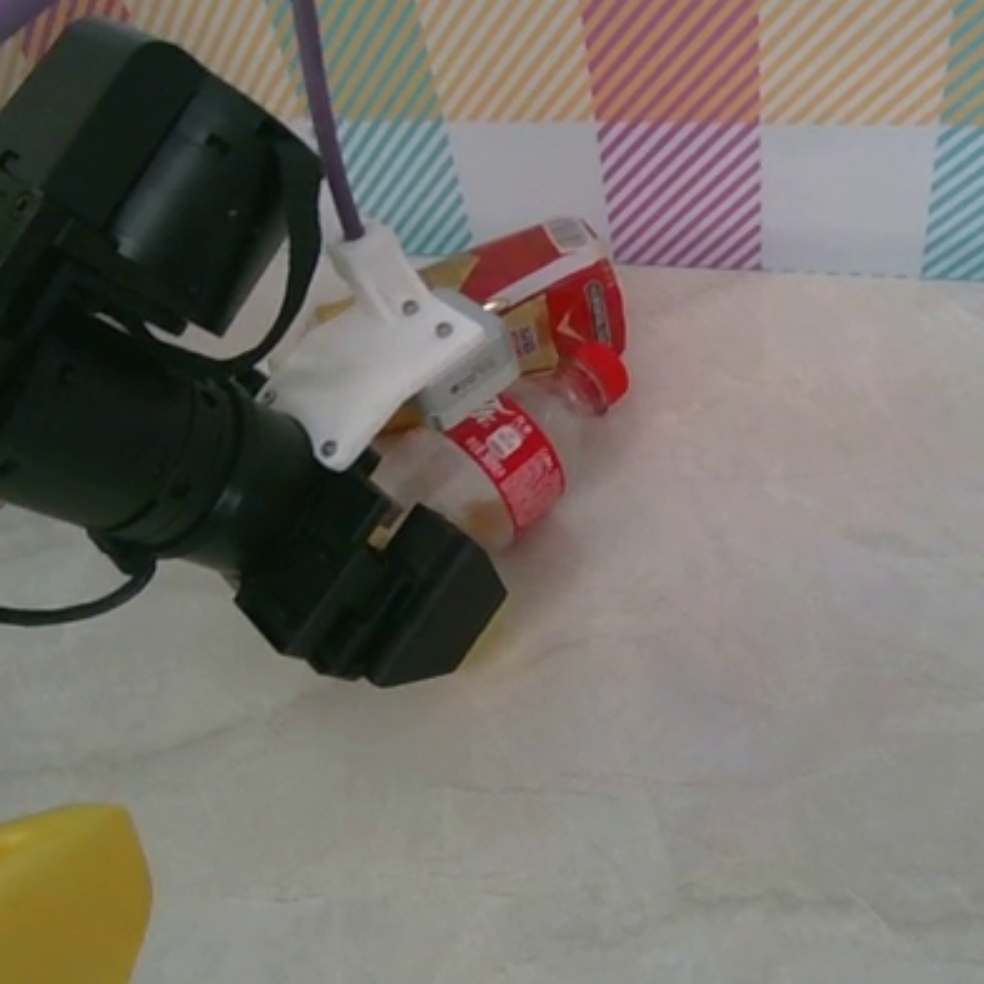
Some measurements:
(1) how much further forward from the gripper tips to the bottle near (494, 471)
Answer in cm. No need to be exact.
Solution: 28
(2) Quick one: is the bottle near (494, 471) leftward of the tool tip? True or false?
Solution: True.
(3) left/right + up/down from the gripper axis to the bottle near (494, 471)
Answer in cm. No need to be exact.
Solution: 5 to the left and 10 down
